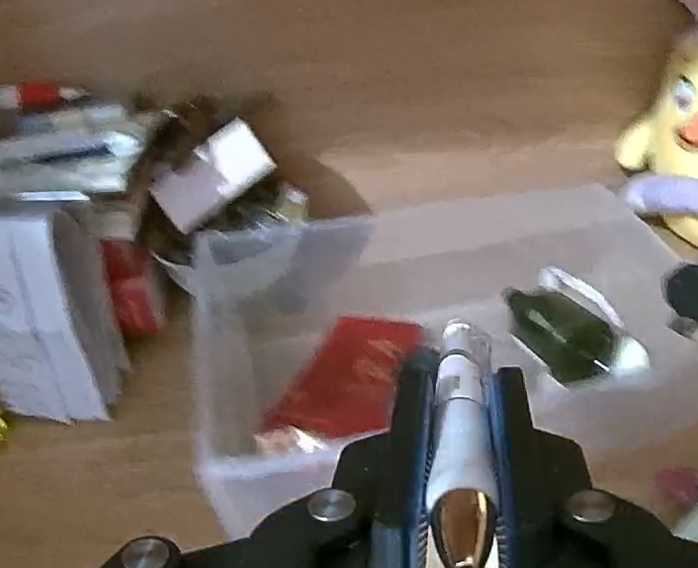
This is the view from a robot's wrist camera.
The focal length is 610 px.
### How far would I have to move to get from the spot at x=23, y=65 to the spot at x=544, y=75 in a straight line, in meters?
0.388

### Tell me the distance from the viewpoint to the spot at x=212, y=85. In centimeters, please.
39.5

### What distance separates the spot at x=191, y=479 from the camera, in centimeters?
29.9

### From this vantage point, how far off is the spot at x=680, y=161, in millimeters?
384

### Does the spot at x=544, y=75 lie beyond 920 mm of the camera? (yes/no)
no

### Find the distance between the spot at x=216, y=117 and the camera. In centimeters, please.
36.1

